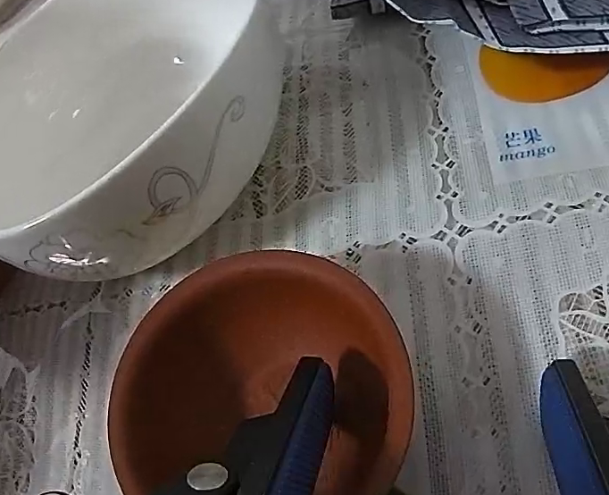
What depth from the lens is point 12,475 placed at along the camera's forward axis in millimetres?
159

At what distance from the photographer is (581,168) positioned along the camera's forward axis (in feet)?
0.444

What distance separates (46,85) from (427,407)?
0.173 meters

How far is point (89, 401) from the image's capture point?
0.529 ft

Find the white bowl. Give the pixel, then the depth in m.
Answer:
[112, 107], 0.199 m

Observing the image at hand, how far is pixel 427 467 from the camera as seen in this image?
0.116m

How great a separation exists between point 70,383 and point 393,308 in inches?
4.34

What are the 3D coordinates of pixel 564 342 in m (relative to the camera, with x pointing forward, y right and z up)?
(0.116, 0.059, -0.023)

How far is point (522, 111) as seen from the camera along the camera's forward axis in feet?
0.499

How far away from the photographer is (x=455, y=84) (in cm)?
16.6

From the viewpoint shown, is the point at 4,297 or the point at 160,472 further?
the point at 4,297

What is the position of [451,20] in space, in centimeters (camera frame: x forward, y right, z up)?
(13.4, 3.7, 6.1)

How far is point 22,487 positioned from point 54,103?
135 mm

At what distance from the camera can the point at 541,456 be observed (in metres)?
0.107

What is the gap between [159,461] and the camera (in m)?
0.119

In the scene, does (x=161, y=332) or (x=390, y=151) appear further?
(x=390, y=151)

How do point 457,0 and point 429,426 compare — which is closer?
point 429,426

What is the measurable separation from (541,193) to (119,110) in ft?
0.505
